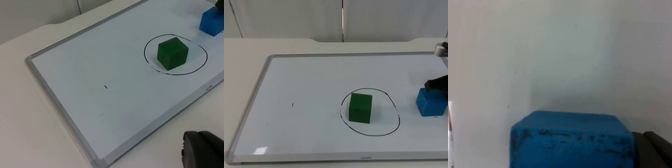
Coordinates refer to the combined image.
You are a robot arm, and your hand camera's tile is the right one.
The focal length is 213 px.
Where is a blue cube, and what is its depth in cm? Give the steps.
Position in the image: (570, 139)
Endpoints: (510, 139), (633, 139)
Size in the image = 633 - 510 = 123 px
True size ≈ 4.8 cm
Depth = focal length * true size / size in the image = 213 * 4.8 / 123 = 8.3 cm
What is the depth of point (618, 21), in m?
0.13
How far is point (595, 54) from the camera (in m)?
0.13
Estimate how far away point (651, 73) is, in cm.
12.6
